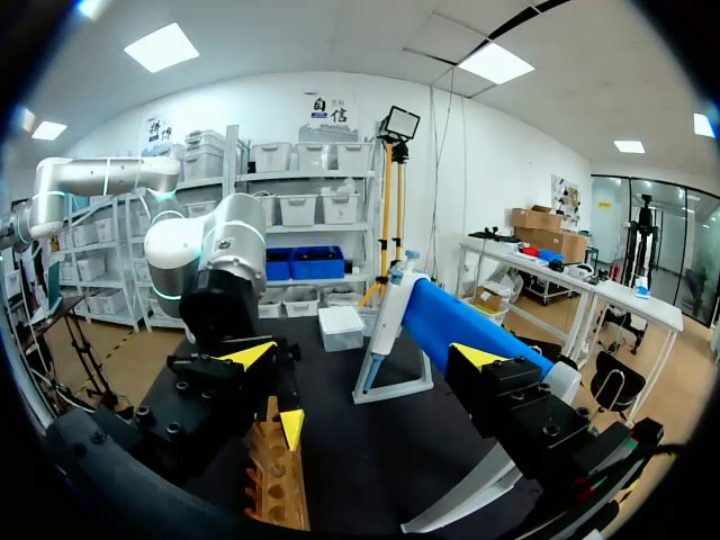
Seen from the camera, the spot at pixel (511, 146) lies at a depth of 2.6 metres.
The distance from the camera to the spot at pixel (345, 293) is 2.3 metres.
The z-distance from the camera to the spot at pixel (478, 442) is 0.3 metres.
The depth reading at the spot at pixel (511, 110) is 2.4 metres.
